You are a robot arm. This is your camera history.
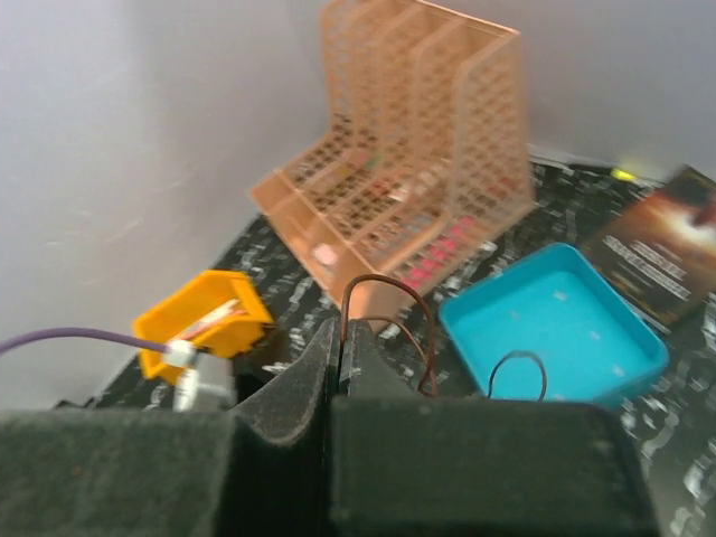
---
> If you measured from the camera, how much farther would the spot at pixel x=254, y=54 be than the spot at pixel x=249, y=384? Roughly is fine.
Around 40cm, I think.
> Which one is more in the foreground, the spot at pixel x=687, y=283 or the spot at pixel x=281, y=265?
It's the spot at pixel x=687, y=283.
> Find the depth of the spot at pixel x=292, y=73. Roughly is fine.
Approximately 92cm.
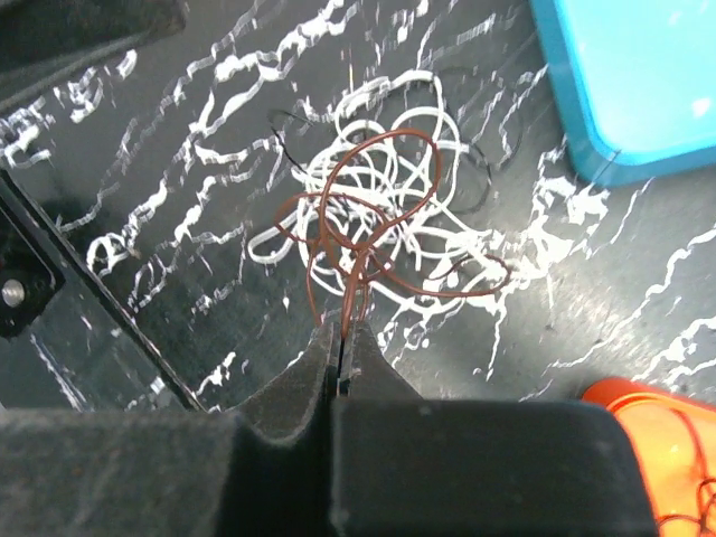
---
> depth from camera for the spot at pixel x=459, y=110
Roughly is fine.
It's roughly 31cm from the lens.
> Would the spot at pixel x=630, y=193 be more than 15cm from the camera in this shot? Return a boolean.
true
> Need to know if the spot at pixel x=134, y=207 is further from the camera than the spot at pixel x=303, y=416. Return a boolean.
true
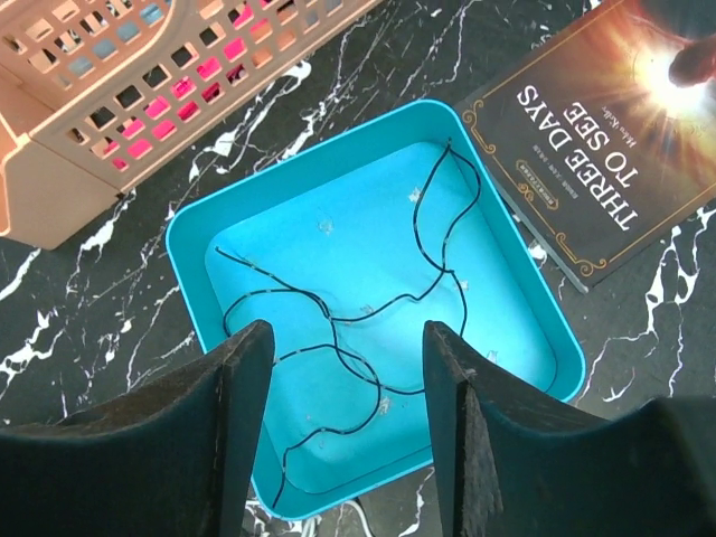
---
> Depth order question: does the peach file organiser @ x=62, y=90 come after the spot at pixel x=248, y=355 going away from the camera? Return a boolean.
true
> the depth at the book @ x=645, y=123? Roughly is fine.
31cm, roughly.
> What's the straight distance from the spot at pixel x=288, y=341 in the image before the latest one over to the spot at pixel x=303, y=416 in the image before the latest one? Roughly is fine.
roughly 26cm
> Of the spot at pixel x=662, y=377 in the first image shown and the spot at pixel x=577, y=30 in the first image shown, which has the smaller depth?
That would be the spot at pixel x=662, y=377 in the first image shown.
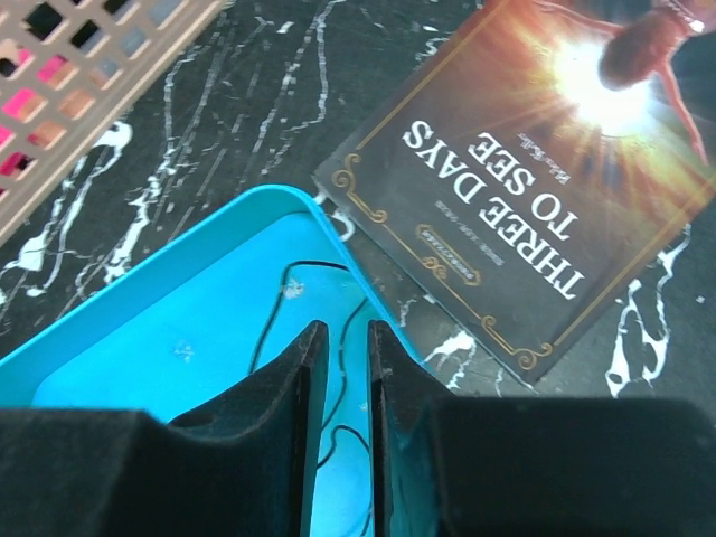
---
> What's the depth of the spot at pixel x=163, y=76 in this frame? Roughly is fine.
Roughly 26cm.
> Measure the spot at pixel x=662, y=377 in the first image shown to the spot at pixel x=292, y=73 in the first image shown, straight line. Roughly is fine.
Looks like 78cm.
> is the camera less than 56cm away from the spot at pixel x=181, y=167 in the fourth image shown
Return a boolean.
true
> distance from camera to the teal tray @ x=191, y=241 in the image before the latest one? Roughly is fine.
31cm.
